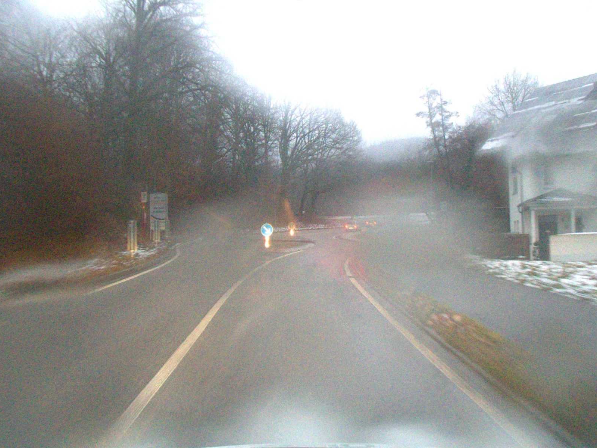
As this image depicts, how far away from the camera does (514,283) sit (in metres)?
13.3

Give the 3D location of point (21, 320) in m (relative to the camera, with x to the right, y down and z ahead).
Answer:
(-4.24, 1.40, 9.21)

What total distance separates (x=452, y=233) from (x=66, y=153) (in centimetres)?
2843

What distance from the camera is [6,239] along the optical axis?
1447 cm

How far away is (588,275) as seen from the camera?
1428cm

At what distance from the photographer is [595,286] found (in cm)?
1274

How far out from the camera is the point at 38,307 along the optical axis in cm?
1042

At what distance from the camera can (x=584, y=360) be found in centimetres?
632

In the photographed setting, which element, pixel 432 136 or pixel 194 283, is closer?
pixel 194 283

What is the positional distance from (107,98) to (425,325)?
2318cm

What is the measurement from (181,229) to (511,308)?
46253 mm

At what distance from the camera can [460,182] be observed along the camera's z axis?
185ft

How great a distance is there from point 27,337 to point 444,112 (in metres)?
55.6

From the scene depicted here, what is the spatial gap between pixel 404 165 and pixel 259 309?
213 ft

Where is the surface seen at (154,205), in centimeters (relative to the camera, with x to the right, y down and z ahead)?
(-931, -115, 3898)

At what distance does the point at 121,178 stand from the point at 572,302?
30.0 m

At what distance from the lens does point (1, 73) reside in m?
14.9

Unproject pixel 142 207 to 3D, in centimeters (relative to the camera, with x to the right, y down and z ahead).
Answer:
(-1085, -111, 4185)

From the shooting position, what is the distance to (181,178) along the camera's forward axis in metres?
57.8

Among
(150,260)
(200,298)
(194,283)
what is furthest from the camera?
(150,260)

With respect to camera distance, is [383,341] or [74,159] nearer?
[383,341]

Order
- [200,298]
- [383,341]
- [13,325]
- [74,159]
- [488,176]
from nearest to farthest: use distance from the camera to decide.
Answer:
1. [383,341]
2. [13,325]
3. [200,298]
4. [74,159]
5. [488,176]
